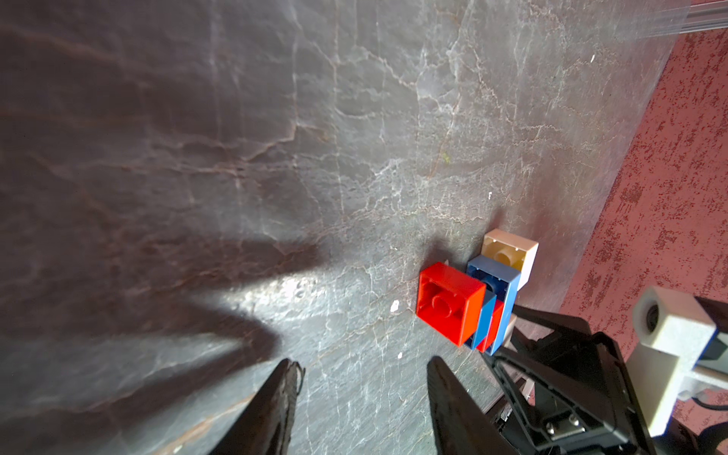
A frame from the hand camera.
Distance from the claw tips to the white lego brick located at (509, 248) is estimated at 15 cm.
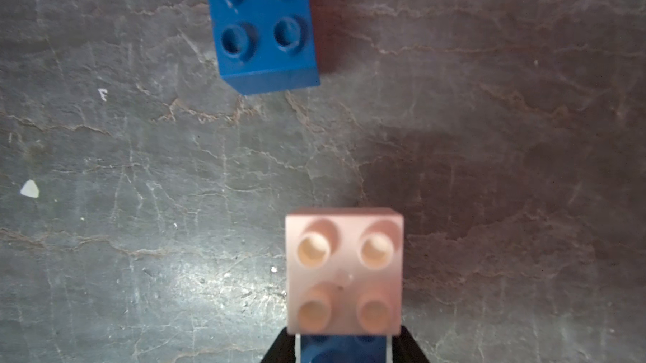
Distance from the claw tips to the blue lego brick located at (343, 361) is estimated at 1 cm.
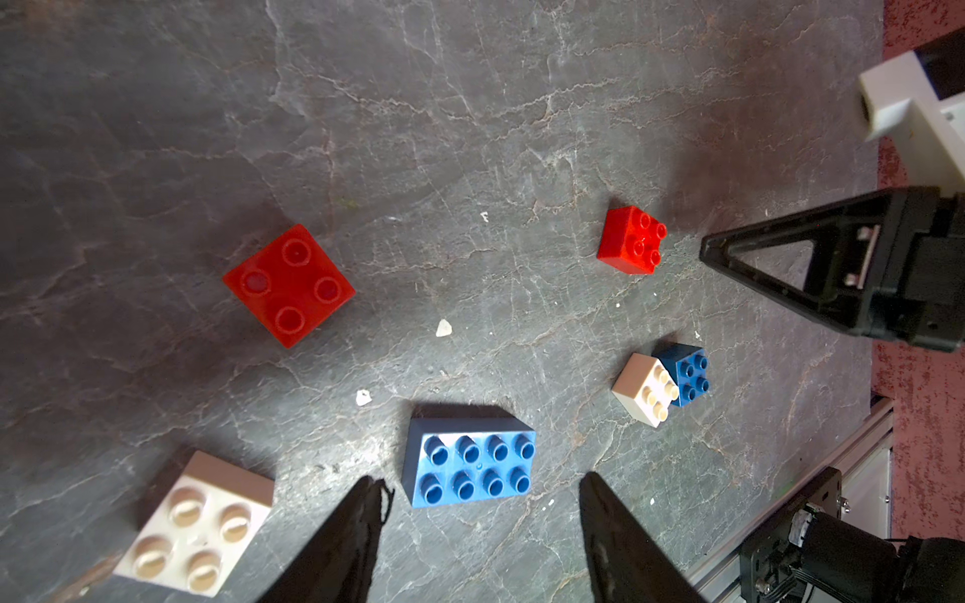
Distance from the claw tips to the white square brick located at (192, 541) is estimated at 10 cm.
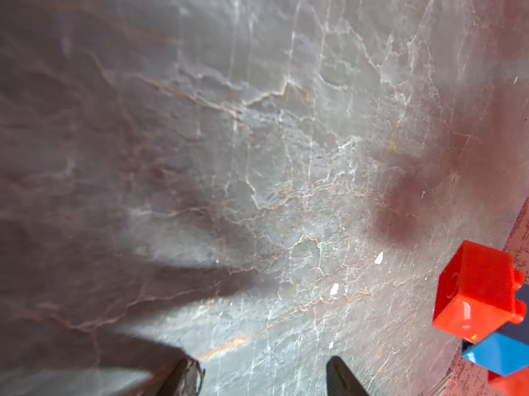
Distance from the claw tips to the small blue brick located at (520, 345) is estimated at 11 cm.
